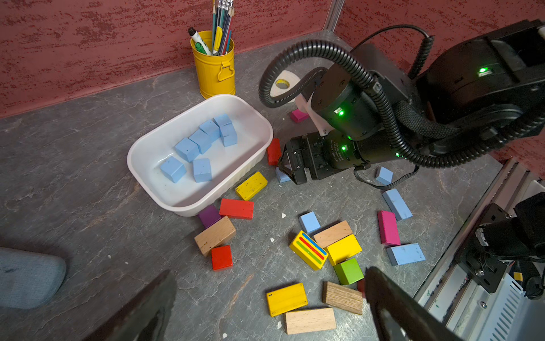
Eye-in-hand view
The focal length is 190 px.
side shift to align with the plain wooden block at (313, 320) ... 6 centimeters right
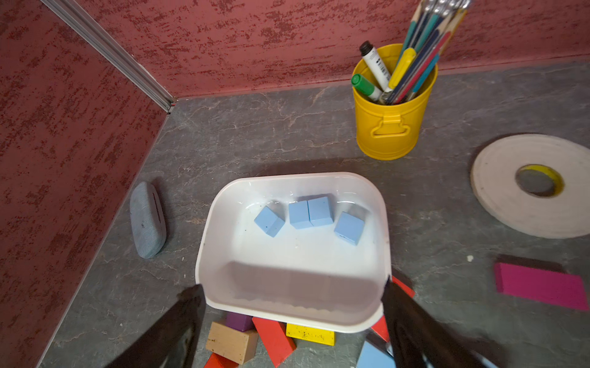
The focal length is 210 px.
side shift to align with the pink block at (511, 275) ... 23 centimeters right
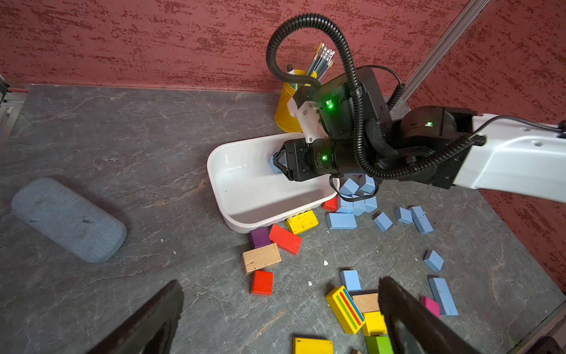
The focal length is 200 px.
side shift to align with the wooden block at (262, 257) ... 3 centimeters left
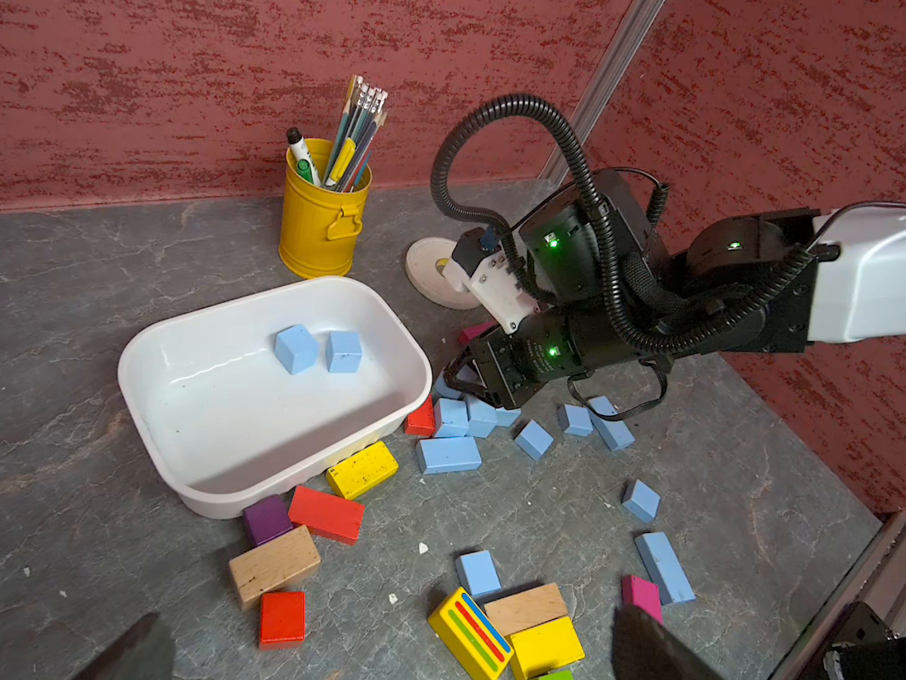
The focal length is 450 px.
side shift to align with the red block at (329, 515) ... 5 centimeters left
